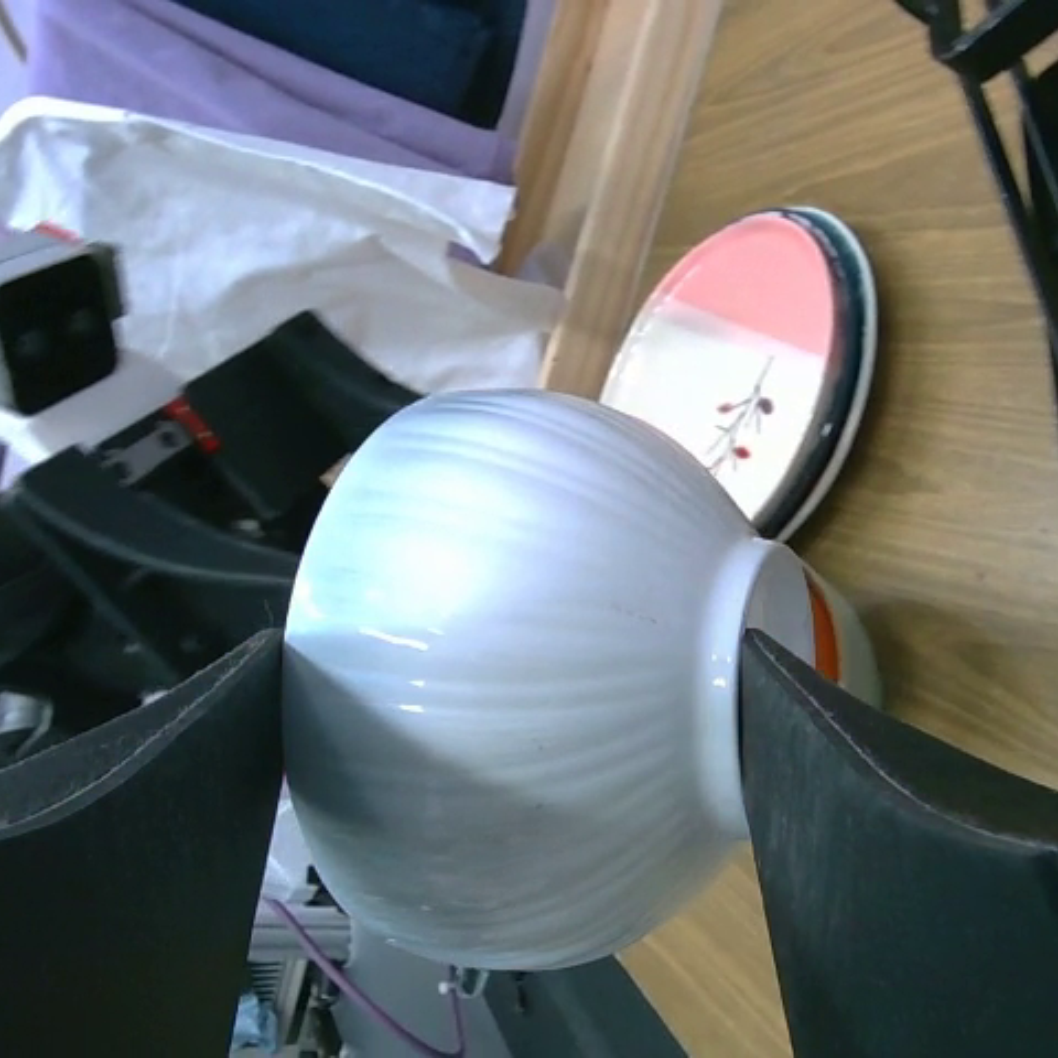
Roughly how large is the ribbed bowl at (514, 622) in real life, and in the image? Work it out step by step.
True span ≈ 9.8 cm
Edges: (489, 966), (550, 394)
Span in pixels = √((550 − 489)² + (966 − 394)²) = 575 px
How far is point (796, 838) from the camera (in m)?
0.11
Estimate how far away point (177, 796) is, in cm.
9.8
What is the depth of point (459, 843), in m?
0.13
